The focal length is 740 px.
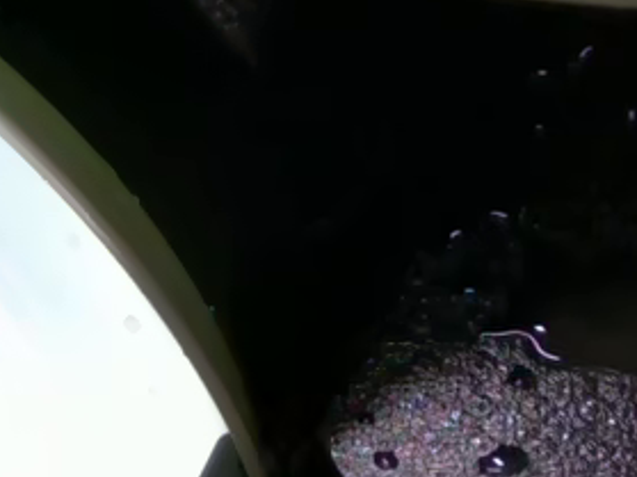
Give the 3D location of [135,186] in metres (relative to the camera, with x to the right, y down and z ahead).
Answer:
(-0.022, -0.006, 0.087)

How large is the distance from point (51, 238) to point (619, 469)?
0.076 meters

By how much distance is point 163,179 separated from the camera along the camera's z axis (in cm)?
8.6

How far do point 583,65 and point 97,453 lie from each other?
0.081m

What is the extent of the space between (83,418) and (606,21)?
0.268 feet

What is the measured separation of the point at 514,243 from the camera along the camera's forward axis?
3.27 inches

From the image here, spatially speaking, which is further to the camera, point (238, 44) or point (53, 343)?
point (53, 343)

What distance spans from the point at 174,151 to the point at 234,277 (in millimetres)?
17

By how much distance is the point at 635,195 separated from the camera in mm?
79

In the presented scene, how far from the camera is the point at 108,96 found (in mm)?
82

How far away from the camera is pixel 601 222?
8.1cm

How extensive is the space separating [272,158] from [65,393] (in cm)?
4.7

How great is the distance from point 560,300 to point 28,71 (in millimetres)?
65

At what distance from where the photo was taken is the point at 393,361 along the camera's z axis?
9.2 centimetres

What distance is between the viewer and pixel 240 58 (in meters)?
0.078

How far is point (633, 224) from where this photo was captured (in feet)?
0.263

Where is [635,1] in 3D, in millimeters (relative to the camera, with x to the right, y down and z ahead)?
(29, -22, 69)

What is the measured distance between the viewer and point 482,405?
9.3 cm

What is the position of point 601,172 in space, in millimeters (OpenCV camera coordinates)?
(29, -7, 78)
